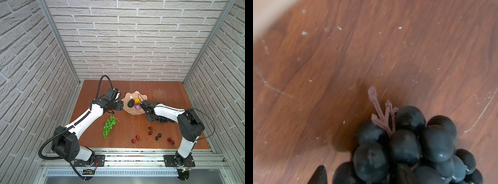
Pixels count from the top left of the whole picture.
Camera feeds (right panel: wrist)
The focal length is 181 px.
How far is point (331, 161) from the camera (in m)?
0.118
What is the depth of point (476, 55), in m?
0.150
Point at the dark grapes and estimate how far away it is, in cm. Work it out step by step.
Pixel: (405, 146)
Edge pixels: (390, 149), (420, 146)
Size in pixels = sqrt((420 - 390)^2 + (149 - 146)^2) = 30 px
Physical size ≈ 1.6 cm
Distance = focal length * physical size / size in pixels = 181 * 1.6 / 30 = 9.7 cm
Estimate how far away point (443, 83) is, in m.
0.143
